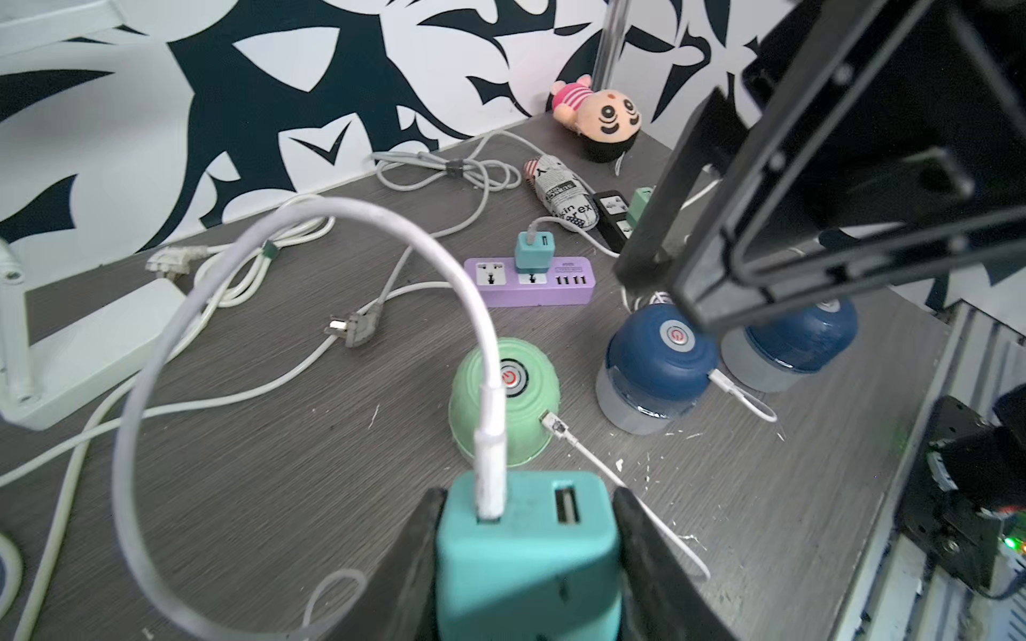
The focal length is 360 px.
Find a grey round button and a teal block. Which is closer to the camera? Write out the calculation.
Grey round button: pixel (675, 332), depth: about 30.1 cm
Teal block: pixel (529, 572), depth: about 7.2 cm
Depths: 7.2 < 30.1
Answer: teal block
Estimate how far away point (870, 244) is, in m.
0.070
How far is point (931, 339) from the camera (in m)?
0.490
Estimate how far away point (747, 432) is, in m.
0.380
